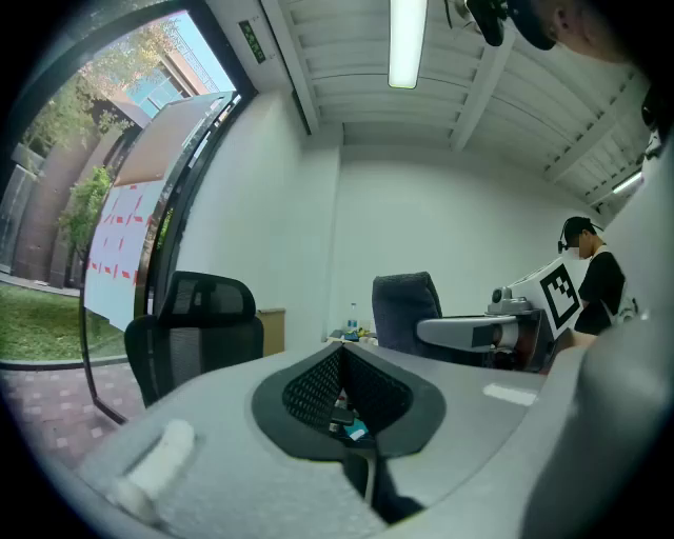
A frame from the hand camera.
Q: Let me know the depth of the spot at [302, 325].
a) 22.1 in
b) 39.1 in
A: b
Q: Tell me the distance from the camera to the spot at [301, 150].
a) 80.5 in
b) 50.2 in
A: b
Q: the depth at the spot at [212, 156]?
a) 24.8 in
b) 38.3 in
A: a
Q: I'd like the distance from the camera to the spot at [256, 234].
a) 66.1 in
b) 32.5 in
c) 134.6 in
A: b
